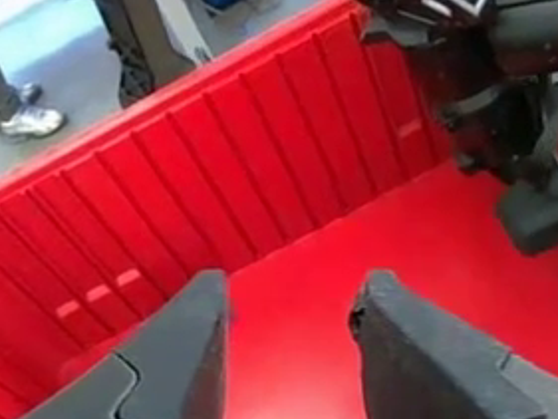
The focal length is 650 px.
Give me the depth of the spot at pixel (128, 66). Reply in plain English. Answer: The estimated depth of the spot at pixel (128, 66) from the camera is 582 millimetres.
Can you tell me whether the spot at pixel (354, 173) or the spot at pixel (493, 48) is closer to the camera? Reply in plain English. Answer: In this photo, of the spot at pixel (354, 173) and the spot at pixel (493, 48), the one closer to the camera is the spot at pixel (493, 48).
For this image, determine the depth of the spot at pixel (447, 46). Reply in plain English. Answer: The distance from the camera to the spot at pixel (447, 46) is 381 millimetres.
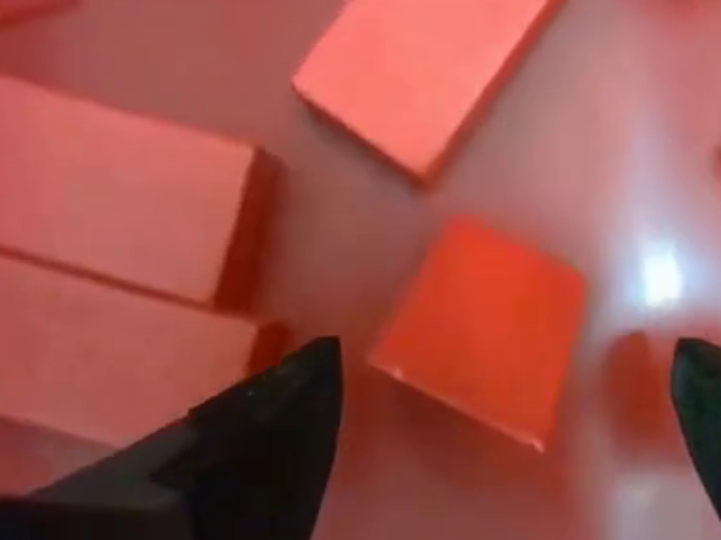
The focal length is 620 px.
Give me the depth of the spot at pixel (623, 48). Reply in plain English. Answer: The estimated depth of the spot at pixel (623, 48) from the camera is 123 millimetres.
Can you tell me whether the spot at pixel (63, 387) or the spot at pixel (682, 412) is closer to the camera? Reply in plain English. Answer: In this photo, of the spot at pixel (63, 387) and the spot at pixel (682, 412), the one closer to the camera is the spot at pixel (682, 412).
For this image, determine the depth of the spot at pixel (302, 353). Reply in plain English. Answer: The distance from the camera to the spot at pixel (302, 353) is 100 millimetres.
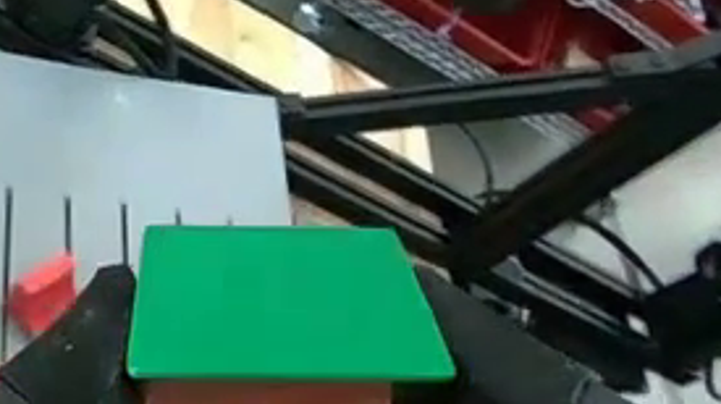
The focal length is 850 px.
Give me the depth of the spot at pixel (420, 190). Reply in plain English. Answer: The estimated depth of the spot at pixel (420, 190) from the camera is 687 millimetres.
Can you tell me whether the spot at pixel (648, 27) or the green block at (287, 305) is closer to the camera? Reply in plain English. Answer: In this photo, of the spot at pixel (648, 27) and the green block at (287, 305), the one closer to the camera is the green block at (287, 305).
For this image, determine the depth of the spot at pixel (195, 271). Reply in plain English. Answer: The distance from the camera to the spot at pixel (195, 271) is 96 millimetres.
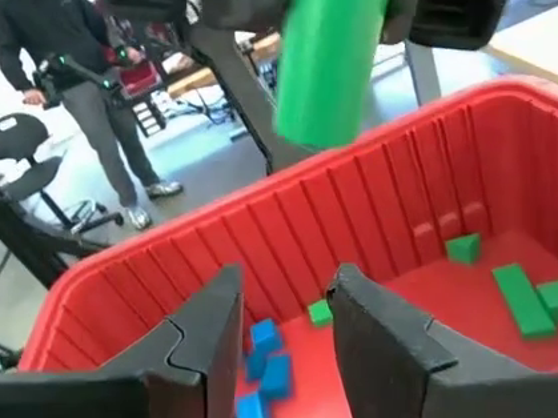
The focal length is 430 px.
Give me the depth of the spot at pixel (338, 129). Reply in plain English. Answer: The estimated depth of the spot at pixel (338, 129) from the camera is 157 millimetres.
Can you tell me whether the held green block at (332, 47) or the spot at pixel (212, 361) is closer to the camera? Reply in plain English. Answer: In this photo, of the held green block at (332, 47) and the spot at pixel (212, 361), the one closer to the camera is the spot at pixel (212, 361).
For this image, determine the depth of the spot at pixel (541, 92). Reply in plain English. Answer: The distance from the camera to the spot at pixel (541, 92) is 407 millimetres.
